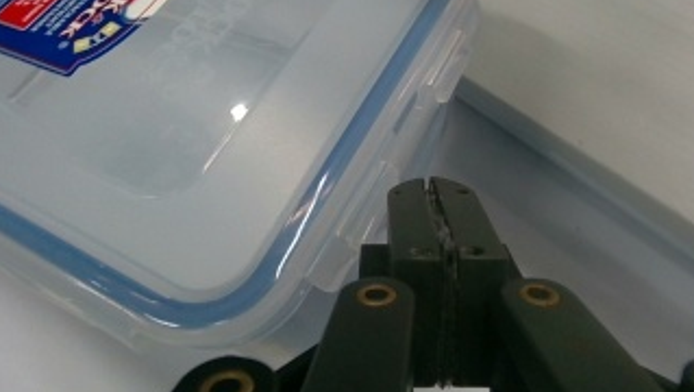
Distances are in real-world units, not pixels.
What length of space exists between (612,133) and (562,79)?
2.7 centimetres

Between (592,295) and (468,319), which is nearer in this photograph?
(468,319)

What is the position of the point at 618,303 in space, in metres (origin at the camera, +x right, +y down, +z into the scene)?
(0.081, 0.032, 0.134)

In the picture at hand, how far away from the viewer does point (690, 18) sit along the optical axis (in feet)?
0.53

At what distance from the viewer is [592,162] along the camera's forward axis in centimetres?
14.3

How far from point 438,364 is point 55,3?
19.8 centimetres

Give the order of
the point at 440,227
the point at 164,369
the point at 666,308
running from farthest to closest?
the point at 164,369
the point at 666,308
the point at 440,227

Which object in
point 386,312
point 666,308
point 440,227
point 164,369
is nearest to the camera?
point 386,312

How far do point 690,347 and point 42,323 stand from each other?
202mm

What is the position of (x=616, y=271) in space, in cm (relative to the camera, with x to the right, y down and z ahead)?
(8.3, 2.3, 13.9)

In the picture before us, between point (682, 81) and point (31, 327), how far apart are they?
0.23m

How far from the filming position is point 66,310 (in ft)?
0.55

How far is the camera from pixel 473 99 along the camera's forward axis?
0.17m

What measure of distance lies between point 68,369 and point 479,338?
0.454ft

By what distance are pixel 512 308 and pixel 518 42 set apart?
0.13 m

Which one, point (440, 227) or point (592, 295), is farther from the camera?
point (592, 295)

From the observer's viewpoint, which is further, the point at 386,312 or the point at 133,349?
the point at 133,349

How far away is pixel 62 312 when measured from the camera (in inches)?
6.58

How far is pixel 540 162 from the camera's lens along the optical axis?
0.16 meters

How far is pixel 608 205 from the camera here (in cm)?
14.8

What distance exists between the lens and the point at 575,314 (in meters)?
0.07

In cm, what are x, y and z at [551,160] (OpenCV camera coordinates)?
(7.0, -1.2, 15.7)

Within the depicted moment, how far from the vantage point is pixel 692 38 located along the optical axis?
0.518ft
